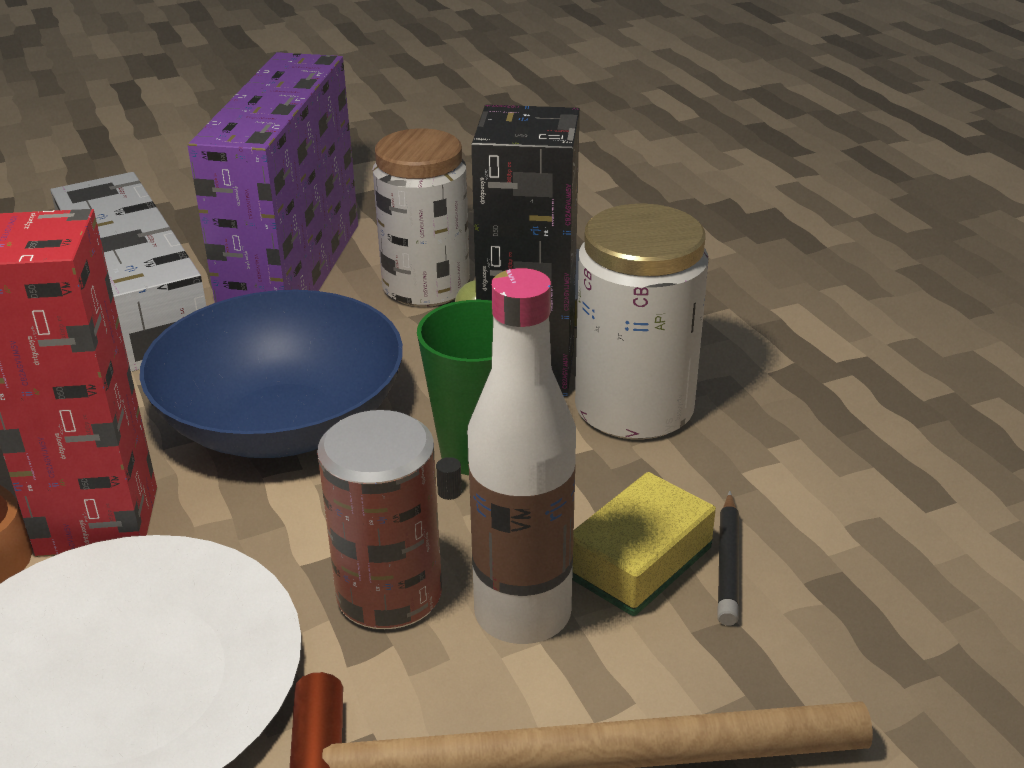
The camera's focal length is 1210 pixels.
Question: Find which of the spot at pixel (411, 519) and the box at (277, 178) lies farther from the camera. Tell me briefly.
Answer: I'd go with the box at (277, 178).

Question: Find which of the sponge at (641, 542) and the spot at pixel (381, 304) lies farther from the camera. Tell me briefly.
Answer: I'd go with the spot at pixel (381, 304).

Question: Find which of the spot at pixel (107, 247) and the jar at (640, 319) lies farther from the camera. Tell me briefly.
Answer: I'd go with the spot at pixel (107, 247).

